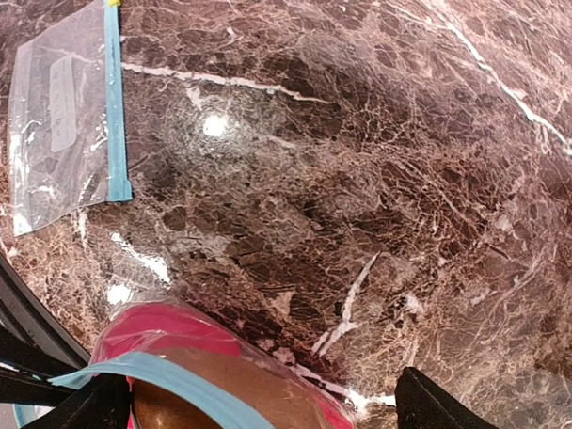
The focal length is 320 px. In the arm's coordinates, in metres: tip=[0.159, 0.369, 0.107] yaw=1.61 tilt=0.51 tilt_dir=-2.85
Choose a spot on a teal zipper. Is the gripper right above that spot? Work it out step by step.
Teal zipper: at (119, 185)
Going straight down, the gripper lands at: (263, 390)
Gap right in the picture ≈ -0.113 m
Gap up in the picture ≈ 0.085 m
Picture right, in the arm's axes = (cos(yaw), sin(yaw)) = (cos(1.61), sin(1.61)) = (-0.039, 0.999)
Picture up, in the arm's axes = (-sin(yaw), cos(yaw)) = (-0.999, -0.039)
Move = gap right × picture right + gap up × picture up = -0.113 × (-0.039, 0.999) + 0.085 × (-0.999, -0.039) = (-0.081, -0.116) m
Goal = tip + move = (0.159, 0.369) + (-0.081, -0.116) = (0.078, 0.253) m
Length of the move = √((-0.081)² + (-0.116)²) = 0.141 m
Lined up (within 0.02 m)? 0.141 ≥ 0.02, so no
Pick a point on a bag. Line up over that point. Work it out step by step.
Bag: at (58, 119)
Going straight down, the gripper lands at: (263, 390)
Gap right in the picture ≈ -0.183 m
Gap up in the picture ≈ 0.147 m
Picture right, in the arm's axes = (cos(yaw), sin(yaw)) = (cos(1.61), sin(1.61)) = (-0.039, 0.999)
Picture up, in the arm's axes = (-sin(yaw), cos(yaw)) = (-0.999, -0.039)
Move = gap right × picture right + gap up × picture up = -0.183 × (-0.039, 0.999) + 0.147 × (-0.999, -0.039) = (-0.140, -0.189) m
Goal = tip + move = (0.159, 0.369) + (-0.140, -0.189) = (0.019, 0.180) m
Length of the move = √((-0.140)² + (-0.189)²) = 0.235 m
Lined up before the move (within 0.02 m)? 0.235 ≥ 0.02, so no
